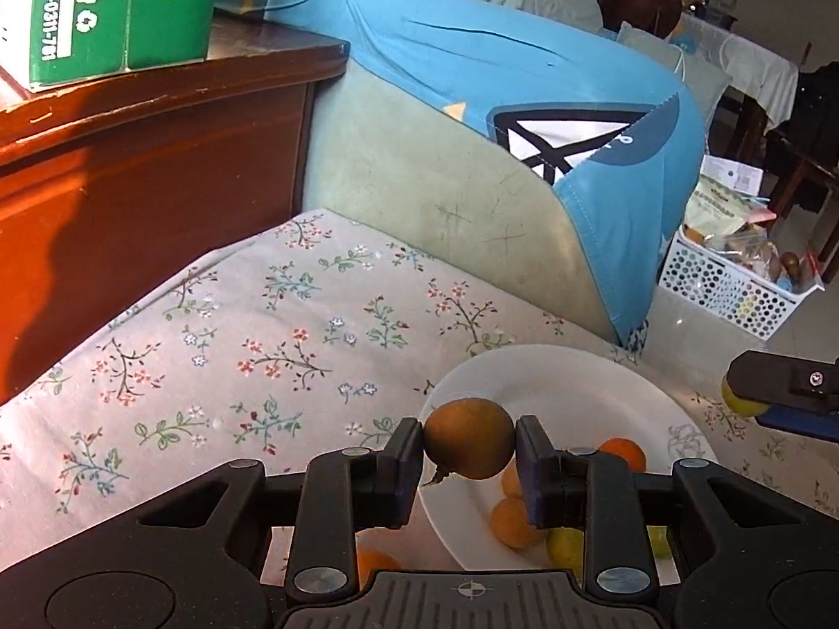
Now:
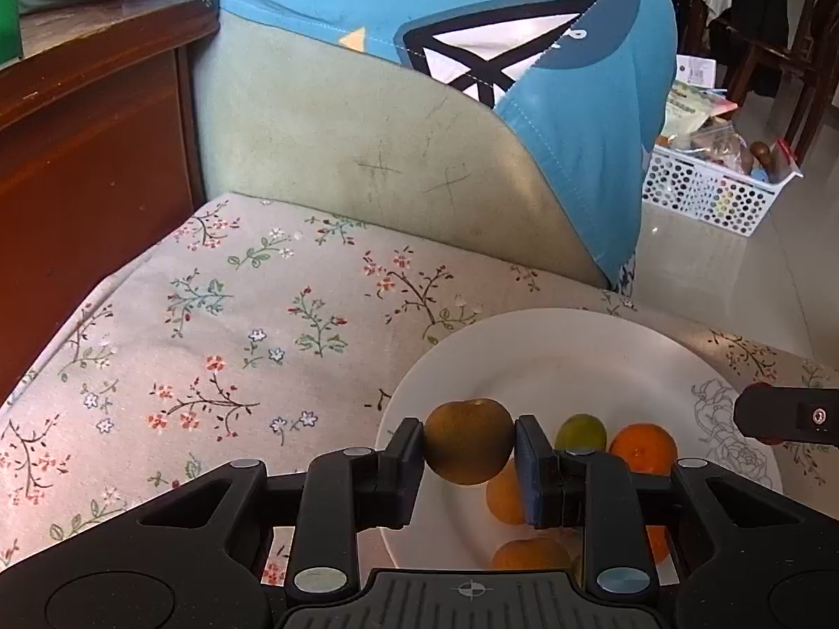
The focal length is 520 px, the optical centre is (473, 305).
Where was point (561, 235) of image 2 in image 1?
[587, 295]
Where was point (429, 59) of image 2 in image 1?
[510, 138]
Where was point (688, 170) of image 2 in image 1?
[719, 269]
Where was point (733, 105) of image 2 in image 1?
[772, 215]
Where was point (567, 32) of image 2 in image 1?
[617, 137]
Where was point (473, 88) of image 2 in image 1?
[540, 167]
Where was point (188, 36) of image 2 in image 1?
[322, 74]
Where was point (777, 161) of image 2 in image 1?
[803, 273]
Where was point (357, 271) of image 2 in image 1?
[423, 292]
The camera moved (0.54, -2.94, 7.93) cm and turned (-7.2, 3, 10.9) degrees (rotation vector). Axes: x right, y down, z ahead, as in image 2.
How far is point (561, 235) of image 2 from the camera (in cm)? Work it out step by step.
Match in image 1: (587, 295)
Lens distortion: small
With the camera's turn undone = (587, 295) rotated by (7.2, -3, -10.9) degrees = (550, 211)
Disparity in y = 211 - 235 = -24 px
Pixels from centre = 211 - 305 = -94 px
Depth = (focal length × move down - pixels from centre × move ahead) / disparity = (520 × (-2.94) - (-94) × 7.93) / (-24) = (-1528.8 - (-745.42)) / (-24) = -783.38 / (-24) = 32.6 cm
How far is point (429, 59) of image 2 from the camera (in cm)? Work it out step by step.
Match in image 1: (510, 138)
Lens distortion: too large to triangulate
Depth by eye ≈ 26.9 cm
